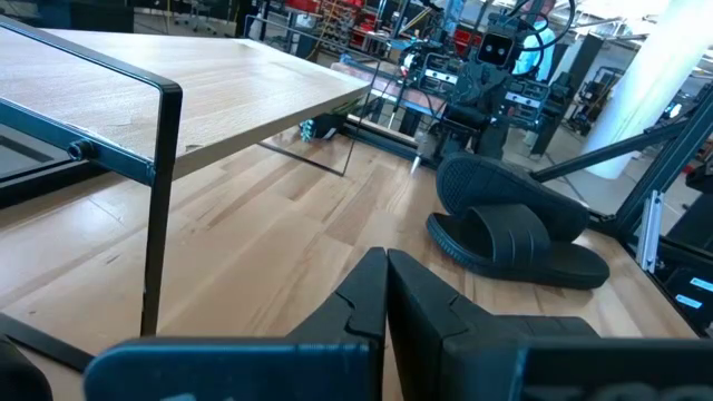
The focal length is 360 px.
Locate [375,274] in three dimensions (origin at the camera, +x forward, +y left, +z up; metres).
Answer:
(0.084, -0.004, -0.016)

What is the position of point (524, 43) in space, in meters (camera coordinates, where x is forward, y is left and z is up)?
(0.568, -0.262, 0.253)

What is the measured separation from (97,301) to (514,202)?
471 millimetres

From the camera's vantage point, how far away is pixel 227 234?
1.154 ft

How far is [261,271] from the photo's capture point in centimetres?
31.7

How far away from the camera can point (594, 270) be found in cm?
48.1

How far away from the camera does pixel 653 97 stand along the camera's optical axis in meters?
3.218

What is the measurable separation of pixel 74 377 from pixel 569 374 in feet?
0.830

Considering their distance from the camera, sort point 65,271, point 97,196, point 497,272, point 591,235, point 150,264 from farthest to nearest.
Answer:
point 591,235, point 497,272, point 97,196, point 65,271, point 150,264

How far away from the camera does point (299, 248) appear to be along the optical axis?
1.204 feet

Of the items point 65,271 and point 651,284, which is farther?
point 651,284

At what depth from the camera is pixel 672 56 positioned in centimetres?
307.9

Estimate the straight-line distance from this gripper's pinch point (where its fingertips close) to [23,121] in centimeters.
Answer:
18.0

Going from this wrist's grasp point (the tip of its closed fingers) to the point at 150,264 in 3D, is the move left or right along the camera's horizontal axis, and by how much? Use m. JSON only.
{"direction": "left", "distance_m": 0.109}

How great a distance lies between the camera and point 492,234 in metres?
0.438

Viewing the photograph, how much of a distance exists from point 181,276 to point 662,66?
416.7cm

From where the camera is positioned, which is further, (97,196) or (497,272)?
(497,272)

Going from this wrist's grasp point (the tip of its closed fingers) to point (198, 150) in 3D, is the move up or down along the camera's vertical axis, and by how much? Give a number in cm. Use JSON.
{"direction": "up", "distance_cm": 4.6}

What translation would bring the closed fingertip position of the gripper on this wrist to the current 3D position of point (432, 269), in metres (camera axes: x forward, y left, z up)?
(0.306, -0.074, -0.056)

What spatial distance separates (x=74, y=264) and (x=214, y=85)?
6.71 inches

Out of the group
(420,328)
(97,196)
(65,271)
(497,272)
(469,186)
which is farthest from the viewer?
(469,186)

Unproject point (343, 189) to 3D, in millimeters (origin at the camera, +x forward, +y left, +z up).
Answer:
(544, 23, 20)

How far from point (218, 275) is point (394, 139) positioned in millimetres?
608

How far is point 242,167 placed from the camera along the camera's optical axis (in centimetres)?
49.4

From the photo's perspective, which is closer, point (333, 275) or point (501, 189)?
point (333, 275)

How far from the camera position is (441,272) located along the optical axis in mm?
414

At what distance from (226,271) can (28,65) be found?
7.25 inches
